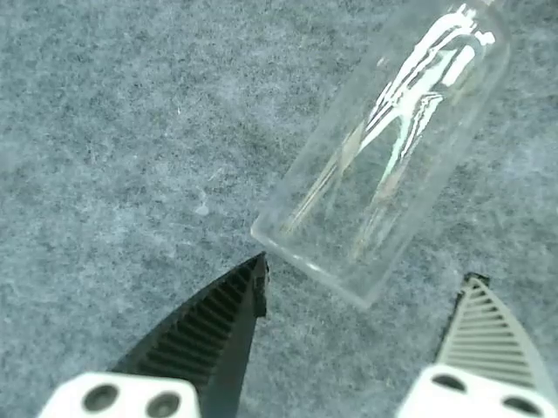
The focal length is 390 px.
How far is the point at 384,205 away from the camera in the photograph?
0.452 ft

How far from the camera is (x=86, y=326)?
138 mm

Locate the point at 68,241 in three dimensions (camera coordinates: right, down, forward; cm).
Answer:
(-7.6, 1.2, 14.3)

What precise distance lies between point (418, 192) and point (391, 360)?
0.06 meters

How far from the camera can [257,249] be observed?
139 millimetres

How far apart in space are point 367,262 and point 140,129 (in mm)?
96

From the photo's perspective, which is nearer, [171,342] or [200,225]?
[171,342]

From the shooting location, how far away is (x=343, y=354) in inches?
5.23

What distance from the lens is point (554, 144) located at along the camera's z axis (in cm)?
13.7

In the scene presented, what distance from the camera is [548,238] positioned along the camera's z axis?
0.13m

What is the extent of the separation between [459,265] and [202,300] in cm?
8.8

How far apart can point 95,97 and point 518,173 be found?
0.16 meters

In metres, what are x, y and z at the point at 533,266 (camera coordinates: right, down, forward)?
(0.085, 0.020, 0.132)

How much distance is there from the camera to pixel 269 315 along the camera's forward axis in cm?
13.6

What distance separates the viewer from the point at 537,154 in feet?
0.45

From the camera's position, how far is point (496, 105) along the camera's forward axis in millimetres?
140

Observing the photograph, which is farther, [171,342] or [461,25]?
[461,25]

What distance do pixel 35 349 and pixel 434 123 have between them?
0.16 meters

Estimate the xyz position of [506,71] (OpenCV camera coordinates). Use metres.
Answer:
(0.082, -0.049, 0.141)

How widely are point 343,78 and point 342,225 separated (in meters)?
0.05
